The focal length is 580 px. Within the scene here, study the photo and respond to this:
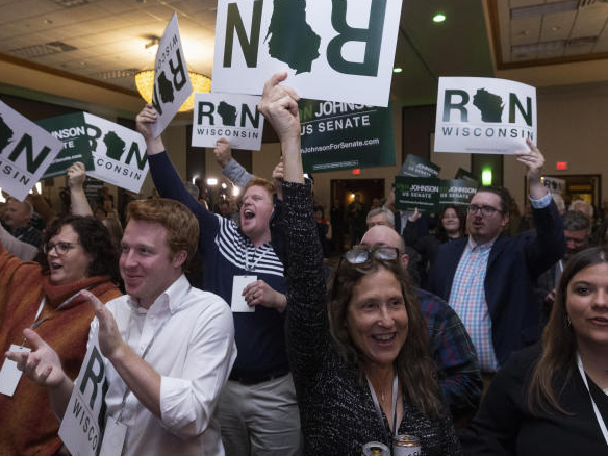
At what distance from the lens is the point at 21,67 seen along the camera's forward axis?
11.4m

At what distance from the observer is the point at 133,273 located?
1.54m

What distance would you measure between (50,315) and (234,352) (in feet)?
2.67

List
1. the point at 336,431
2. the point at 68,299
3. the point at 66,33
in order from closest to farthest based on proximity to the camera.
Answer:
1. the point at 336,431
2. the point at 68,299
3. the point at 66,33

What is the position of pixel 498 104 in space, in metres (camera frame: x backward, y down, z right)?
(-3.32, -0.67, 1.05)

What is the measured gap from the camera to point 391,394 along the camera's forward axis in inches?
61.9

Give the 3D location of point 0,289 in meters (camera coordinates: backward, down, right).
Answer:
(-2.22, 0.25, -1.23)

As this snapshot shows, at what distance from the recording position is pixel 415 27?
9109 mm

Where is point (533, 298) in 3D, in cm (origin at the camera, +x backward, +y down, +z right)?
(-313, 37, 117)

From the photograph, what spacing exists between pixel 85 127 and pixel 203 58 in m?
8.31

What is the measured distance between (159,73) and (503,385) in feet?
5.99

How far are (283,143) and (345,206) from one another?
48.8ft

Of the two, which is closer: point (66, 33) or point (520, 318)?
point (520, 318)

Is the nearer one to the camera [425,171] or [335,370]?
[335,370]

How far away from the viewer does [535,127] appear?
3302mm

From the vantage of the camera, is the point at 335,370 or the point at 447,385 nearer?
the point at 335,370

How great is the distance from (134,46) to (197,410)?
10323mm

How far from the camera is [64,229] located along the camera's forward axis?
2.16m

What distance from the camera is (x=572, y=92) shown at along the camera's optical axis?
14.7 metres

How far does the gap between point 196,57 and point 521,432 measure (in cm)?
1068

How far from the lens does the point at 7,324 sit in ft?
6.80

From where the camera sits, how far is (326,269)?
2147 mm

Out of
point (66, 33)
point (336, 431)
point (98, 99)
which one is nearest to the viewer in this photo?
point (336, 431)
